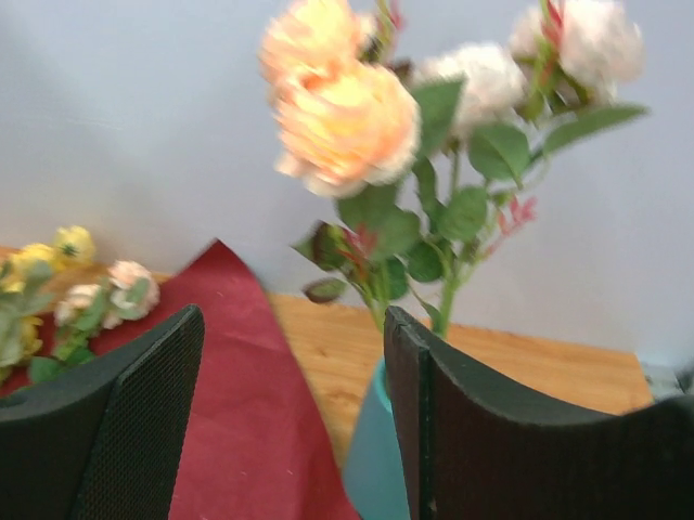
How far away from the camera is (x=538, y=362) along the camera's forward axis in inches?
23.87

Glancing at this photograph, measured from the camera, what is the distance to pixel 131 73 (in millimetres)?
491

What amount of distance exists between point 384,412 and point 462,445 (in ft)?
0.77

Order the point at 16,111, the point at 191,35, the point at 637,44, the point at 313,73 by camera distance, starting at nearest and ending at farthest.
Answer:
the point at 313,73
the point at 637,44
the point at 191,35
the point at 16,111

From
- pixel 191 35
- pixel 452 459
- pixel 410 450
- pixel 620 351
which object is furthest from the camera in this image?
pixel 620 351

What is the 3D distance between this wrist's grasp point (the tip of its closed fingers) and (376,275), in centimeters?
14.5

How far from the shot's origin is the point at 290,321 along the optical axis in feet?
2.06

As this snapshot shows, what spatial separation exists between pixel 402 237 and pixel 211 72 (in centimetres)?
32.7

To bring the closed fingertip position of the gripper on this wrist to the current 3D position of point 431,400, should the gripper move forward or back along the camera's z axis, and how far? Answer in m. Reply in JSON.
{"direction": "back", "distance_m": 0.057}

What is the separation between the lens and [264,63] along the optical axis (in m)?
0.24

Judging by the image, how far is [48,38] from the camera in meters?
0.48

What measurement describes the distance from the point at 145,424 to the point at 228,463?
0.42 metres

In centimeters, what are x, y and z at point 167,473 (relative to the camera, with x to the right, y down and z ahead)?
(-4.3, 5.1, 10.8)

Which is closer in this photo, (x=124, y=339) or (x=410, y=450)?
(x=410, y=450)

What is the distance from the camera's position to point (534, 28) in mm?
265

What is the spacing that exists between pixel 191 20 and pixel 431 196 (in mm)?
329

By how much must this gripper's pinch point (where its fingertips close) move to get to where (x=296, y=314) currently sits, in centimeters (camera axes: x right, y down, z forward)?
(-5.3, 5.7, 49.0)

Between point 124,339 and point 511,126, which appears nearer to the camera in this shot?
point 511,126

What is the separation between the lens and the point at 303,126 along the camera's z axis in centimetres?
22.0

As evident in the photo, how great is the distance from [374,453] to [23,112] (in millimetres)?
565

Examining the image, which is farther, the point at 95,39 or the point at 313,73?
the point at 95,39

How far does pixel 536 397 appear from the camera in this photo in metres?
0.08

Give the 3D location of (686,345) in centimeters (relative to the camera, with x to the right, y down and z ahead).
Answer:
(42.2, 10.6, 61.0)

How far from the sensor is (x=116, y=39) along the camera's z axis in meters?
0.47

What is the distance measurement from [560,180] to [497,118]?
0.27 meters

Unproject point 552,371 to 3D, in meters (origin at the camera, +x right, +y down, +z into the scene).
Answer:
(0.254, 0.138, 0.598)

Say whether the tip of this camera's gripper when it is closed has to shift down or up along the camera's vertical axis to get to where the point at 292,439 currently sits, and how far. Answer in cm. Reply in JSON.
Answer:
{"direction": "down", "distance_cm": 17.1}
